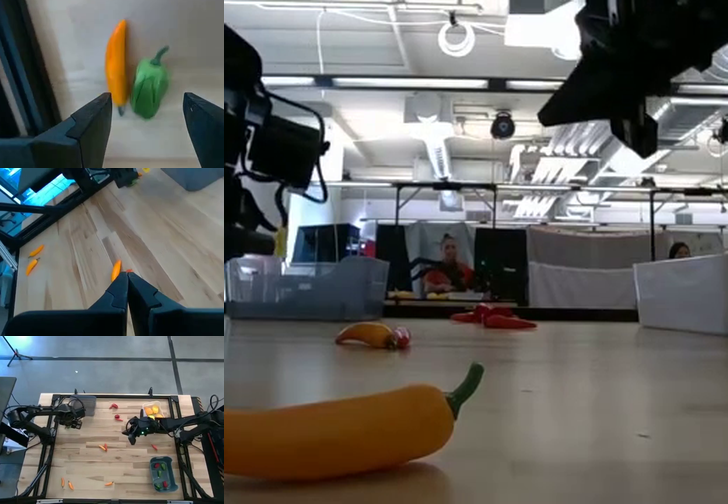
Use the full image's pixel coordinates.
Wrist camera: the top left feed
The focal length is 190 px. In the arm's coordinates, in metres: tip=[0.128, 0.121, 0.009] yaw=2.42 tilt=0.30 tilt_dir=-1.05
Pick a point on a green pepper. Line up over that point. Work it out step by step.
Green pepper: pixel (149, 86)
Going straight down, the gripper lands at: (153, 96)
Offset right in the picture ≈ -0.003 m
Offset up in the picture ≈ 0.007 m
Picture right, in the arm's axes = (cos(yaw), sin(yaw)) = (cos(2.42), sin(2.42)) = (-0.751, 0.661)
Picture up, in the arm's axes = (-sin(yaw), cos(yaw)) = (-0.661, -0.751)
Move = offset right · picture right + offset up · picture up = -0.003 · (-0.751, 0.661) + 0.007 · (-0.661, -0.751) = (-0.002, -0.007) m
New position = tip + move = (0.128, 0.121) + (-0.002, -0.007) = (0.126, 0.114) m
Distance to move = √((-0.002)² + (-0.007)²) = 0.007 m
Lined up before moving (within 0.02 m)? 0.007 < 0.02, so yes
